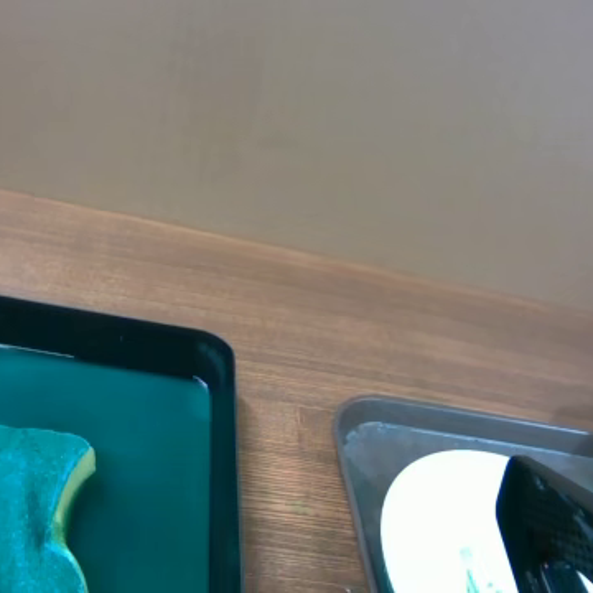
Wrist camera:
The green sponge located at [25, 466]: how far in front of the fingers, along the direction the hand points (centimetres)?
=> ~11.9 centimetres
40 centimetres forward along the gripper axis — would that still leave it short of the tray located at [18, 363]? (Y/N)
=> N
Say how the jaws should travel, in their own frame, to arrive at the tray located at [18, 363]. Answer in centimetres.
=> 14.0 centimetres left, 12.1 centimetres down, 22.5 centimetres forward
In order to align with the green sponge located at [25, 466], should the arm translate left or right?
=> left
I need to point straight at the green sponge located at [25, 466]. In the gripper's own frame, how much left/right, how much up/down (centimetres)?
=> 9.7 centimetres left, 10.9 centimetres down
